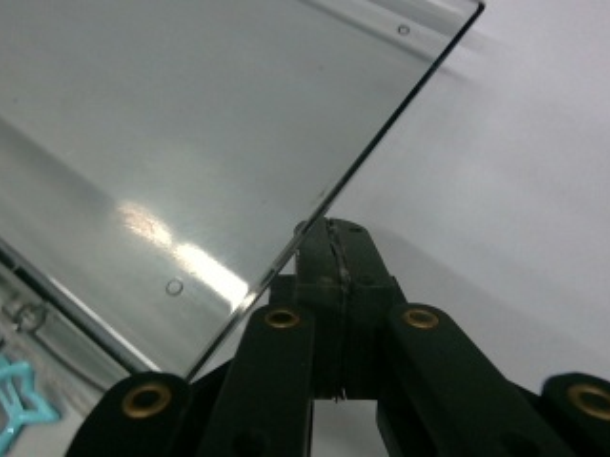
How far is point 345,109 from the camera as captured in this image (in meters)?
0.13

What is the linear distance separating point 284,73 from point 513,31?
2.87 inches

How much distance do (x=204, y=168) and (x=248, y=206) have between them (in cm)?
1.9

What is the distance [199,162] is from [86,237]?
0.134 ft

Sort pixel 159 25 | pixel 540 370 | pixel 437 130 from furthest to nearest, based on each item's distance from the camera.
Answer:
pixel 159 25 > pixel 437 130 > pixel 540 370

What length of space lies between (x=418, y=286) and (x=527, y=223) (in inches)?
1.36

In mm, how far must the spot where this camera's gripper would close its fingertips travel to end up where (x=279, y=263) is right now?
14

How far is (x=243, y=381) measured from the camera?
56 millimetres

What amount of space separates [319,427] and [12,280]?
99 mm

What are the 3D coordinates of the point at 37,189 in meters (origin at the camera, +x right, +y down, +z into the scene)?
(-0.086, -0.013, 0.129)

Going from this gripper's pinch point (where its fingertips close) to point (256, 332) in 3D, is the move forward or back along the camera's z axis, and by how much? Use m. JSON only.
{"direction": "back", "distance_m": 0.046}

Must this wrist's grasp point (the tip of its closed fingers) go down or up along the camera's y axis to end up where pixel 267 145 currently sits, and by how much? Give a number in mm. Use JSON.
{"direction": "up", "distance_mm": 32}

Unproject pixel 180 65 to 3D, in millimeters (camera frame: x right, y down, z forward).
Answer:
(-42, -55, 139)

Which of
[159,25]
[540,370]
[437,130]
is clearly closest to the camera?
[540,370]

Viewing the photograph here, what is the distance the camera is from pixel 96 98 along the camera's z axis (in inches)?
5.44

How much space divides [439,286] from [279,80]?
0.263 feet

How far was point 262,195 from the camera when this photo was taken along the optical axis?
12.3cm

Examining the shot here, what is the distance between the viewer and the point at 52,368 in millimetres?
113

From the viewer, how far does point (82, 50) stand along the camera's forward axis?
14.5 centimetres

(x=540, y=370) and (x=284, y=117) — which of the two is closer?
(x=540, y=370)

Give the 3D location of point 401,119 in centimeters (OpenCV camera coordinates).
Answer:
(2.9, -3.3, 12.6)

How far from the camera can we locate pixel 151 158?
130mm

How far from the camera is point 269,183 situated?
124 millimetres

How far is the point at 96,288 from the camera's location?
0.388 ft

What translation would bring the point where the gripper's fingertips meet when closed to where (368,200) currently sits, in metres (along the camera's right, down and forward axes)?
(0.013, -0.014, 0.007)

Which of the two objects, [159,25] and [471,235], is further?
[159,25]

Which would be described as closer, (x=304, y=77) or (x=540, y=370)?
(x=540, y=370)
